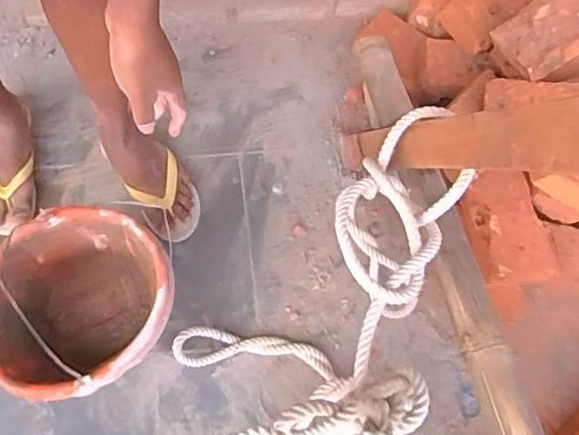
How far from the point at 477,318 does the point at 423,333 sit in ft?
0.707

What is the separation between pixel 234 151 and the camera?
40.72 inches

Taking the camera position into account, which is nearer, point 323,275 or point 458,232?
point 458,232

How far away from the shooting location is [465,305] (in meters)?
0.786

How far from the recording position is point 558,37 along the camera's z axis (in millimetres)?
857

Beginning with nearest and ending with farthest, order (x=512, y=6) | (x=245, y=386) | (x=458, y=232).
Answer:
(x=458, y=232)
(x=245, y=386)
(x=512, y=6)

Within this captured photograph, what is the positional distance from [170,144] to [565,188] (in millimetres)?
658

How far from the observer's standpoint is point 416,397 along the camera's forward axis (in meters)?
0.596

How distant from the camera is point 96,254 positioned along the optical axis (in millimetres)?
874

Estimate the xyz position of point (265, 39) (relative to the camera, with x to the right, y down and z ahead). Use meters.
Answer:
(-0.052, -0.369, 1.109)

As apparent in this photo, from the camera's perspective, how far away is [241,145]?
1037 millimetres

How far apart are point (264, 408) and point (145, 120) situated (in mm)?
524

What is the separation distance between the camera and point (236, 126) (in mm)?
1051

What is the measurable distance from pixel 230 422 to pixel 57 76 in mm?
681

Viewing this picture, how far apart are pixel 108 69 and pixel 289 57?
0.448 metres

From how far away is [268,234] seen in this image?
993 mm

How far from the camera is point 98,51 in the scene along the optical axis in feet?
2.374

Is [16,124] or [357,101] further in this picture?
[357,101]

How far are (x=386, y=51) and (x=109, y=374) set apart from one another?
64.8 centimetres

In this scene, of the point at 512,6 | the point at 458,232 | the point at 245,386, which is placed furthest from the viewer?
the point at 512,6

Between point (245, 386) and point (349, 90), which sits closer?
point (245, 386)

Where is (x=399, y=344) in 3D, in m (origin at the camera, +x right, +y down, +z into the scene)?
(0.162, 0.184, 0.946)

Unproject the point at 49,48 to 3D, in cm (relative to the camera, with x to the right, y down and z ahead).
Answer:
(-47.0, -32.9, 101.2)
